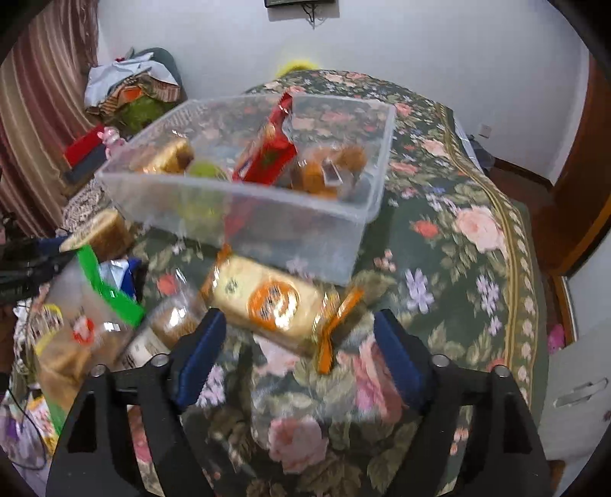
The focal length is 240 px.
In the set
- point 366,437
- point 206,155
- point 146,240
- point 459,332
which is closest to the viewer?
point 366,437

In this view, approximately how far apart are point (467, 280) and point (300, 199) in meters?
0.130

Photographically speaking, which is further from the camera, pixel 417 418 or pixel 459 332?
pixel 459 332

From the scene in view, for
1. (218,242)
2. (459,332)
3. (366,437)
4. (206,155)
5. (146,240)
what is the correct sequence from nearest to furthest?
1. (366,437)
2. (459,332)
3. (218,242)
4. (146,240)
5. (206,155)

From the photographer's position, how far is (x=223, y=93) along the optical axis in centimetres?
127.4

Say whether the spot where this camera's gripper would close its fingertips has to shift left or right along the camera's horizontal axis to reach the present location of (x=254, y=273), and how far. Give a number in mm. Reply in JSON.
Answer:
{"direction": "left", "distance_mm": 28}

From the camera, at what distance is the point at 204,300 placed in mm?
144

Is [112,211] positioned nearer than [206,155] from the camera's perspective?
Yes

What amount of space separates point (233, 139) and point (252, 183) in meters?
0.151

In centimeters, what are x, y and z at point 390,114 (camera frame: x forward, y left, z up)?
(15.7, -7.4, 11.2)

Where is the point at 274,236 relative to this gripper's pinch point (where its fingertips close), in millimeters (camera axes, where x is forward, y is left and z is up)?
(2, 15, 46)

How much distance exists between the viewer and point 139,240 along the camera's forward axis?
0.644 ft

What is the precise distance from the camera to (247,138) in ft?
0.818

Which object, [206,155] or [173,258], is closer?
[173,258]

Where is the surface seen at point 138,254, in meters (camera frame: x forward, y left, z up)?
(0.184, 0.149, -0.001)

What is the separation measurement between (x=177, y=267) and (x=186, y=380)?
127 millimetres

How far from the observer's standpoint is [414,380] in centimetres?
6.4

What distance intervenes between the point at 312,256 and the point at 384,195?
10.5 centimetres

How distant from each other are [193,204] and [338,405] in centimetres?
14.6

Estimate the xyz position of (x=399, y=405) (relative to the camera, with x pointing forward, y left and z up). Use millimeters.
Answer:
(103, -56, -85)

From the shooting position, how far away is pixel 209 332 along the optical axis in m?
0.089

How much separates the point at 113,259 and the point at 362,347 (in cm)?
22.3

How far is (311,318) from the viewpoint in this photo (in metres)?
0.124

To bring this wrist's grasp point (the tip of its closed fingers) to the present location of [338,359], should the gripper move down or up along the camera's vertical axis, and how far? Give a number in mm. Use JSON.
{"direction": "down", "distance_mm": 25}

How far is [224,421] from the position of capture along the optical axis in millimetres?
104

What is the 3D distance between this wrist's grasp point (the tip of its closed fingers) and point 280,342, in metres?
0.020

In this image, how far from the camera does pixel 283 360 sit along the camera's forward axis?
12.9cm
